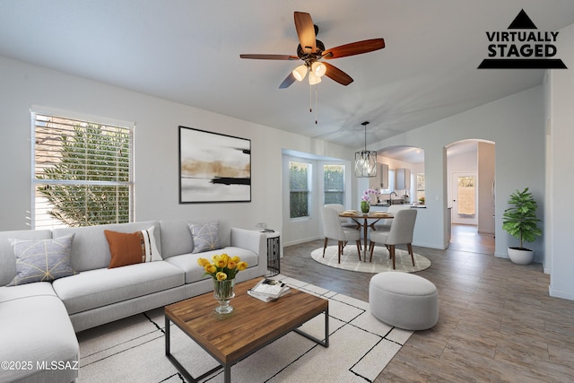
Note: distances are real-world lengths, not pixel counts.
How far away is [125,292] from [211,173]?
2135 mm

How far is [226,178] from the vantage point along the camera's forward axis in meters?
4.20

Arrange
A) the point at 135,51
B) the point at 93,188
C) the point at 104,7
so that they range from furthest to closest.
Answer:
the point at 93,188 > the point at 135,51 > the point at 104,7

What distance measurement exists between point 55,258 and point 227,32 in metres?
2.62

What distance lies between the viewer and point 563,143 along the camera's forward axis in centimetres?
302

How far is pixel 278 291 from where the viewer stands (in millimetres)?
2072

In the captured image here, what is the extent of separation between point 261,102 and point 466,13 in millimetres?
2634

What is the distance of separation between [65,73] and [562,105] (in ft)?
18.8

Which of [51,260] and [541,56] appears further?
[541,56]

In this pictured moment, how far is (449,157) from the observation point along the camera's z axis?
10.4m

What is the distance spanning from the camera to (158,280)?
2.44 m

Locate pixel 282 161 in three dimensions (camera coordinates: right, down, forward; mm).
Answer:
(-95, -696, 5922)

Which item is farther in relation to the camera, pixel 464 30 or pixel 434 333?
pixel 464 30

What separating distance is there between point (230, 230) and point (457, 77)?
164 inches

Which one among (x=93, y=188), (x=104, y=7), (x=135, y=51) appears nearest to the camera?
(x=104, y=7)

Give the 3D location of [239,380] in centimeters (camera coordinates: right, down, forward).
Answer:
(-31, 127, 168)

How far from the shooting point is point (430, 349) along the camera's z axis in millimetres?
2014

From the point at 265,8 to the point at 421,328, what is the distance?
123 inches

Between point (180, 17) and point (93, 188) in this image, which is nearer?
point (180, 17)

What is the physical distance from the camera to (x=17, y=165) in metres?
2.51

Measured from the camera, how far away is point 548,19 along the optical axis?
2850mm

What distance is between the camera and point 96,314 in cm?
210

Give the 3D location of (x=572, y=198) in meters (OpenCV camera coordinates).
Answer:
(3.39, 0.09, 2.98)
